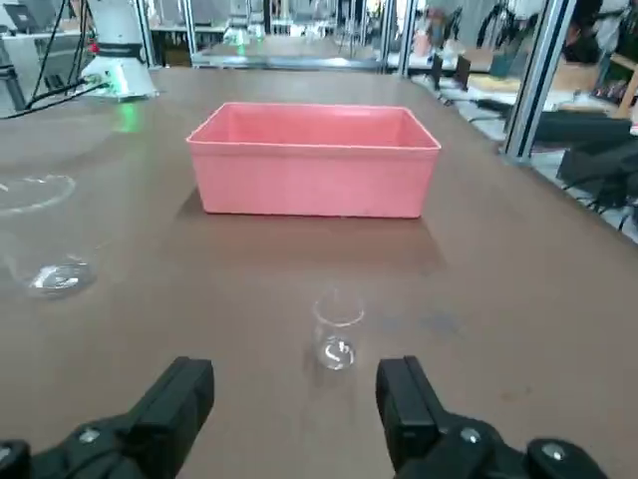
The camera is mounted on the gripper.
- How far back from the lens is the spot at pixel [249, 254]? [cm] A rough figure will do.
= 44
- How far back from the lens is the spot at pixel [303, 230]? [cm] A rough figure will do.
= 50
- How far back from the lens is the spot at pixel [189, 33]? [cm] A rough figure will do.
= 236
